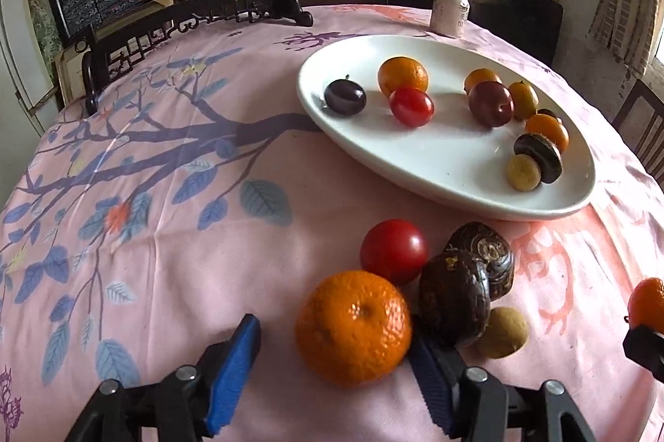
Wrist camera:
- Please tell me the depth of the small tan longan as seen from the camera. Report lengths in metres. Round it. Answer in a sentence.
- The small tan longan sits about 0.09 metres away.
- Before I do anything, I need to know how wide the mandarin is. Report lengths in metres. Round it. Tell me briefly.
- 0.04 metres, roughly.
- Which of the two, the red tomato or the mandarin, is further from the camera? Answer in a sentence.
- I think the red tomato.
